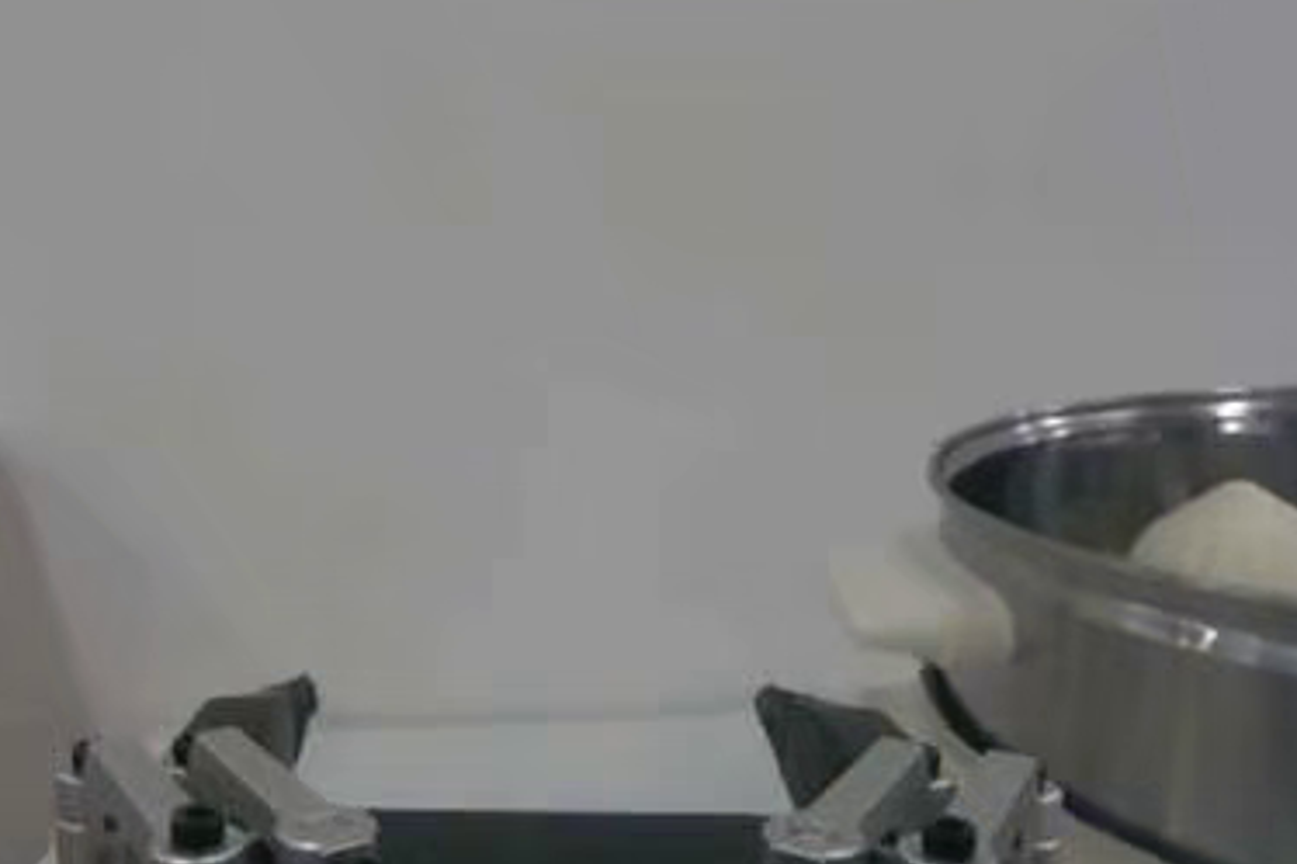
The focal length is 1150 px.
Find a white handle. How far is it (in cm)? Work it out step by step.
Pixel: (920, 608)
Edge pixels: (834, 596), (997, 596)
Size in the image = 997 - 834 = 163 px
Physical size ≈ 4.6 cm
Distance = focal length · physical size / size in the image = 1150 · 4.6 / 163 = 32.5 cm
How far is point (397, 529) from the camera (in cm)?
70.3
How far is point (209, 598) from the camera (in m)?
0.723
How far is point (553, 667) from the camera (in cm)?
71.0
